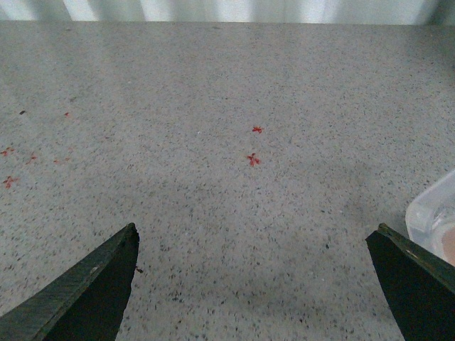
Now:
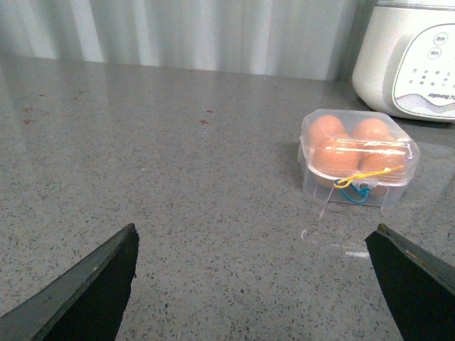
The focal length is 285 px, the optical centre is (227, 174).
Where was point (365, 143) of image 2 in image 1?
out of view
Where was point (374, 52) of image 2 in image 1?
out of view
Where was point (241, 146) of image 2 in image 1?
[316, 222]
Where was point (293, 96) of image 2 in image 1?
[369, 72]
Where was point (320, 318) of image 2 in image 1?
out of view
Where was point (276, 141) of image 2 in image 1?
[369, 203]
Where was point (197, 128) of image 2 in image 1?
[243, 176]
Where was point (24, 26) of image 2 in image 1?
out of view
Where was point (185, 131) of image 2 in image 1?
[227, 185]
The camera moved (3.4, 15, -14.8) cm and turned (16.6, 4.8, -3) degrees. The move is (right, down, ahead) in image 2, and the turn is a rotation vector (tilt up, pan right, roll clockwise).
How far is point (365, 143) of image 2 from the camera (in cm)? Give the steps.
In image 1: out of view, so can't triangulate
Depth by eye ≈ 25.5 cm
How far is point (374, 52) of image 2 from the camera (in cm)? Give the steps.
In image 1: out of view, so can't triangulate
Depth by eye ≈ 47.5 cm
